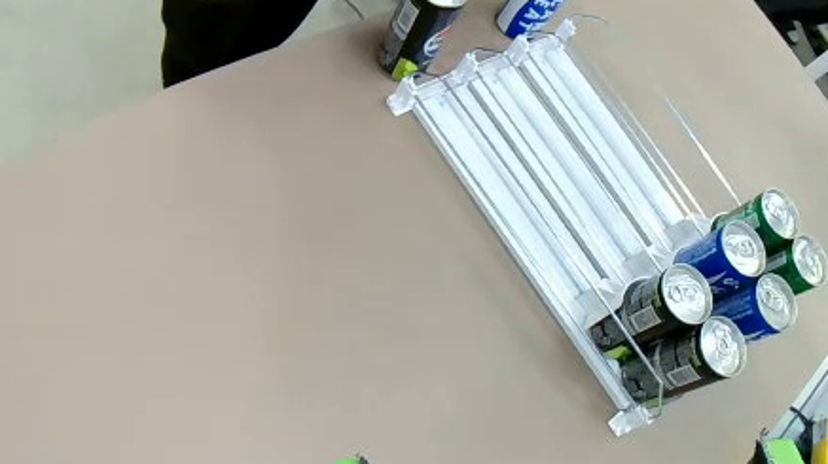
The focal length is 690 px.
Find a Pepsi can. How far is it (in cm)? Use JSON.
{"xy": [730, 254], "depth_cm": 55.6}
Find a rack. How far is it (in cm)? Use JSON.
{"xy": [561, 167], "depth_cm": 68.3}
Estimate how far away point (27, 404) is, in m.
0.398
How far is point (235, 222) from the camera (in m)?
0.519
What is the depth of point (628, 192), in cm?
71.4
